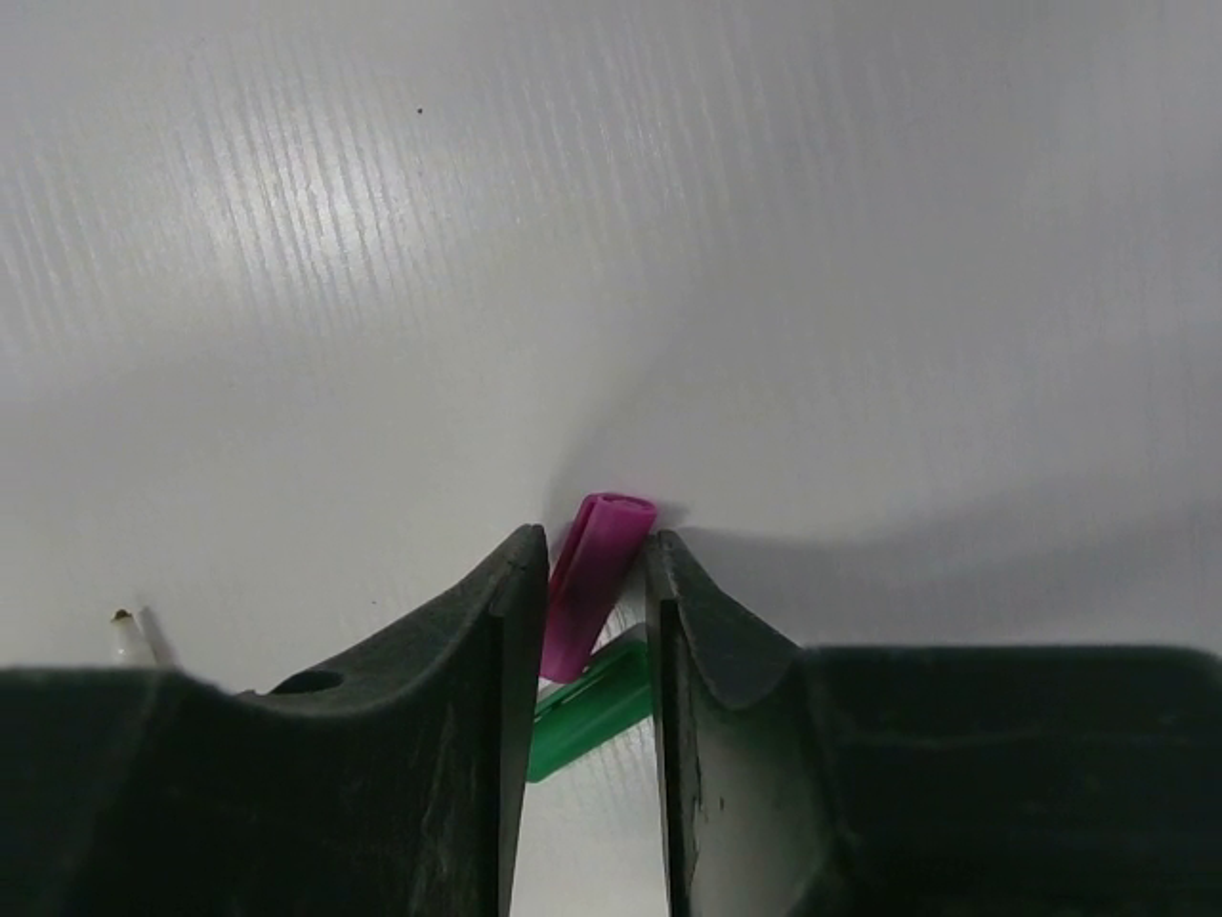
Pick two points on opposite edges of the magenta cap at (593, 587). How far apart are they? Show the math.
Actual size ≈ 1.4 cm
Edge pixels: (555, 569), (617, 599)
Apparent size = √((617 - 555)² + (599 - 569)²) = 69 px
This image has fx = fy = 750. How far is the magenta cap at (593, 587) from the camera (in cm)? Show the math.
Distance from the camera = focal length · actual size / apparent size = 750 · 1.4 / 69 = 15.2 cm
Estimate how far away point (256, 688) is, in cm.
17.9
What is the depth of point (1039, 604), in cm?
14.0
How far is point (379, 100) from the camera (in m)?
0.144
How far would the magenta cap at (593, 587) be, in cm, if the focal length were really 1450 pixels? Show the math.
Distance from the camera = focal length · actual size / apparent size = 1450 · 1.4 / 69 = 29.4 cm
